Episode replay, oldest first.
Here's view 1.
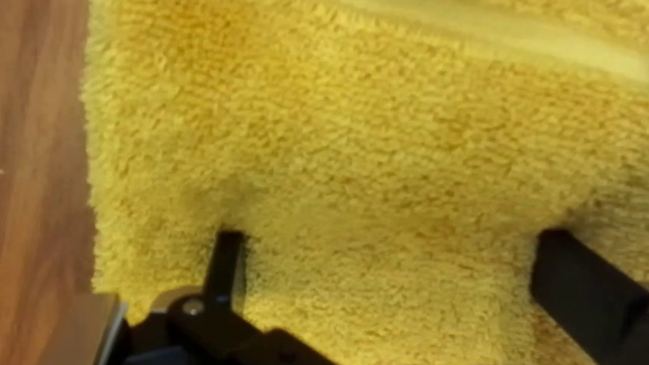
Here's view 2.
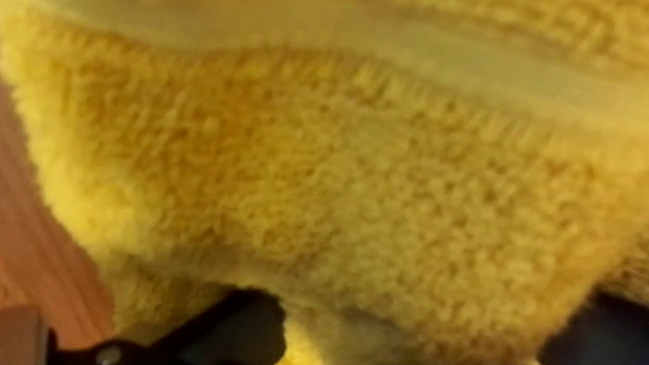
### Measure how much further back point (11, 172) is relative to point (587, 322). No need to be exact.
approximately 22 millimeters

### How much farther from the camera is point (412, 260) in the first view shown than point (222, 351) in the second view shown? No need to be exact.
75 millimeters

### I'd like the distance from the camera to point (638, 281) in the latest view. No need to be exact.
approximately 109 millimeters

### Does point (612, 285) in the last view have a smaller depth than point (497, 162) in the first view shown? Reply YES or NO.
YES

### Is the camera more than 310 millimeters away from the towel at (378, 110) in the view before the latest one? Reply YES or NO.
NO

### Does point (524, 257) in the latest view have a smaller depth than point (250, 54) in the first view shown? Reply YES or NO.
YES

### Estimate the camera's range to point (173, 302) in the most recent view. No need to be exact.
approximately 113 millimeters

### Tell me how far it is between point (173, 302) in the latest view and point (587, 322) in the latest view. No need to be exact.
approximately 83 millimeters

